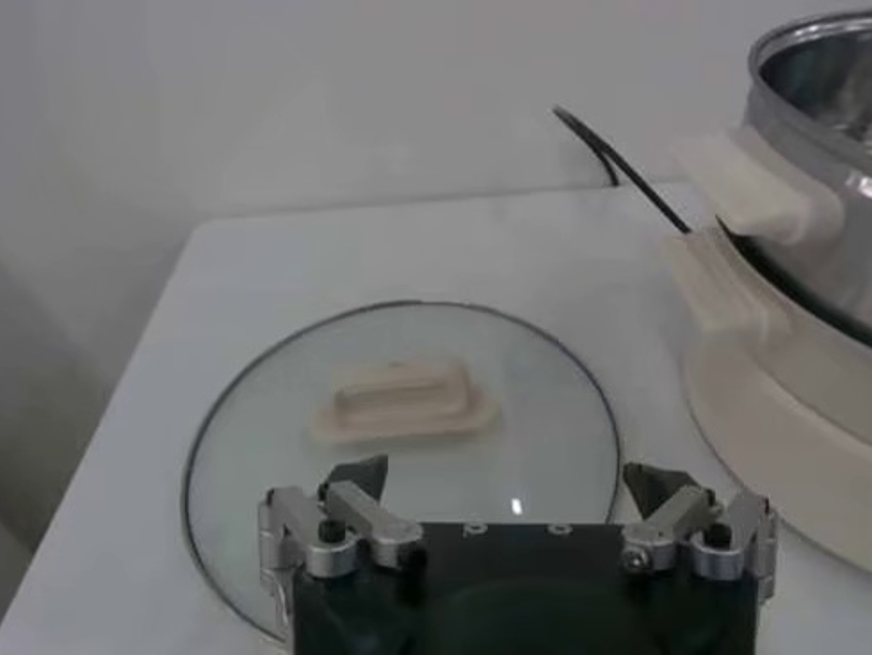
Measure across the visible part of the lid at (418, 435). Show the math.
Real size: about 27.9 cm
Edges: (184, 517), (591, 376)
Size in the image = sqrt((591 - 184)^2 + (517 - 376)^2) = 431 px
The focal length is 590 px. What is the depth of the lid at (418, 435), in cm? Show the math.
Depth = focal length * real size / size in the image = 590 * 27.9 / 431 = 38.2 cm
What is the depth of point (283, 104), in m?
0.541
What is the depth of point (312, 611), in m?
0.135
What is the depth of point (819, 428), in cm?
28.1
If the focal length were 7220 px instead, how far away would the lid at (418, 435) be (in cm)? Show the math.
Depth = focal length * real size / size in the image = 7220 * 27.9 / 431 = 467.4 cm
